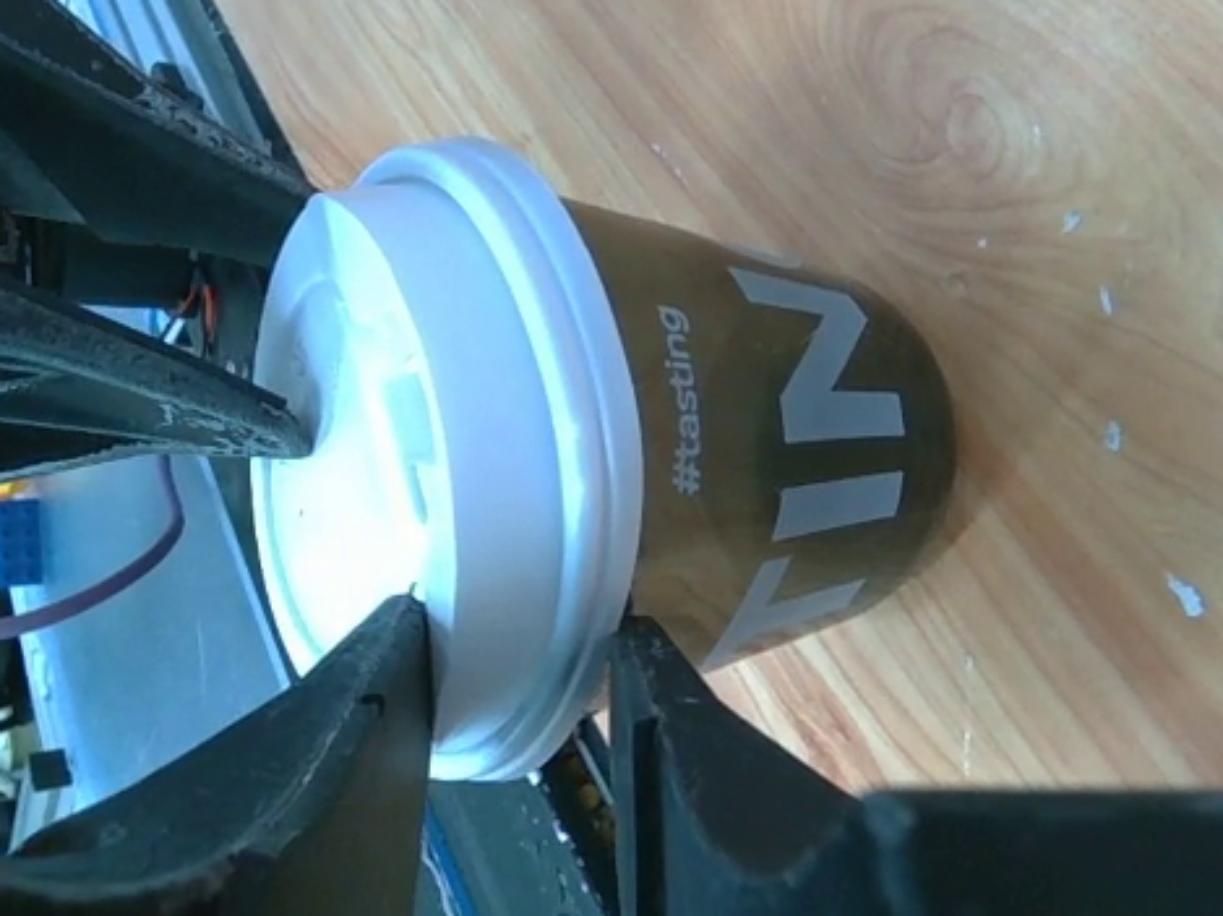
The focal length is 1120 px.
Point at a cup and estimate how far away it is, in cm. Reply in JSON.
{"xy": [621, 408], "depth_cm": 12.8}
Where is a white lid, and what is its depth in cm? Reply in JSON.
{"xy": [436, 348], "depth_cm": 12.7}
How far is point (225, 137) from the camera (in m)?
0.173
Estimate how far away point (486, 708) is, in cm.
13.6
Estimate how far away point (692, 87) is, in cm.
24.6
